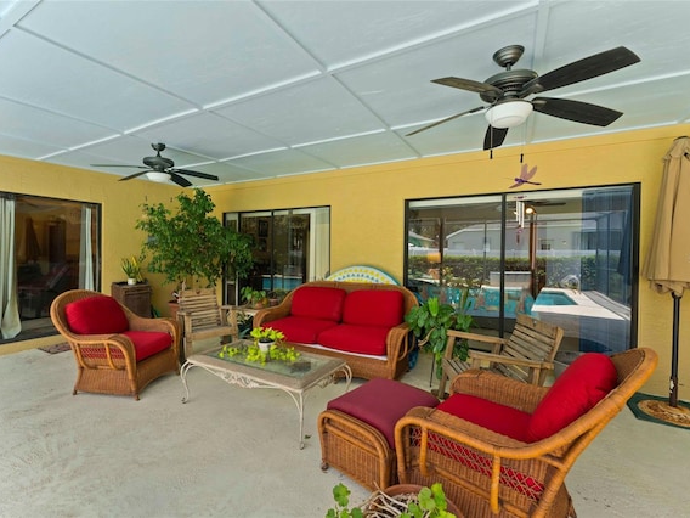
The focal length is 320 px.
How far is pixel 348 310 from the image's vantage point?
414 cm

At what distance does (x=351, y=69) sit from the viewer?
2.23 m

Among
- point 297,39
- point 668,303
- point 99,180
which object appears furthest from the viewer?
point 99,180

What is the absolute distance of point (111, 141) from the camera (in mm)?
3723

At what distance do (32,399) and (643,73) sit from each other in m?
5.74

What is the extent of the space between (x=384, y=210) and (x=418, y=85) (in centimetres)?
229

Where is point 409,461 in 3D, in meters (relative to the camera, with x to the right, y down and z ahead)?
(0.35, 1.09, 1.74)

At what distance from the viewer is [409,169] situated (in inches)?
175

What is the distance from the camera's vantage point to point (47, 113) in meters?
2.96

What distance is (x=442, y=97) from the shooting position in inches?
103

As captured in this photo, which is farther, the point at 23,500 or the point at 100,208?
the point at 100,208

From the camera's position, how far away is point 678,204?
2.82m

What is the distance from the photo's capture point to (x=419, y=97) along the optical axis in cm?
263

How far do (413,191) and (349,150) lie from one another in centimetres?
107

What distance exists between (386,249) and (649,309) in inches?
114

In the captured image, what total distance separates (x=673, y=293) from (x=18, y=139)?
6.92 metres

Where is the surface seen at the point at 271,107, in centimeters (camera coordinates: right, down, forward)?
(-65, -133, 282)

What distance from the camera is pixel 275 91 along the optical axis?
8.34 ft

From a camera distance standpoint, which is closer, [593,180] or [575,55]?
[575,55]

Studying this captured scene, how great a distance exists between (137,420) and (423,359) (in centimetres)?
325

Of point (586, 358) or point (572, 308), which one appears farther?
point (572, 308)

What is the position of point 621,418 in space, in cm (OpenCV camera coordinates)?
(239, 138, 281)

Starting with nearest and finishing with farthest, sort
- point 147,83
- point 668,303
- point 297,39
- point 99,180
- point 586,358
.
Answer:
point 586,358 < point 297,39 < point 147,83 < point 668,303 < point 99,180
